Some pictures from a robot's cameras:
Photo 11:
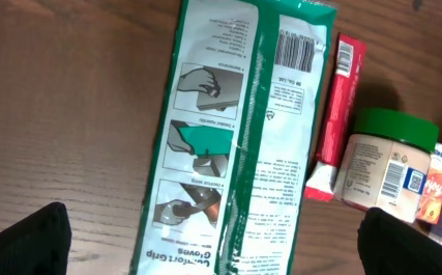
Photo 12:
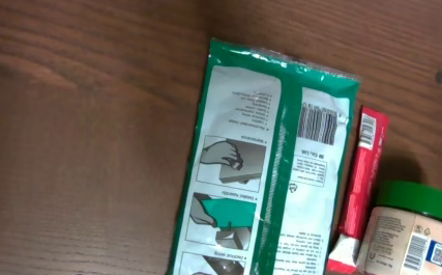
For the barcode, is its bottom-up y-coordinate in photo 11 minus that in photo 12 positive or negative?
Positive

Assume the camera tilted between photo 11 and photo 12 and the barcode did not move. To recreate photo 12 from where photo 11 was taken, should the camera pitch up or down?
Up

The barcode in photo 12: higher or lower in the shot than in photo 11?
Lower

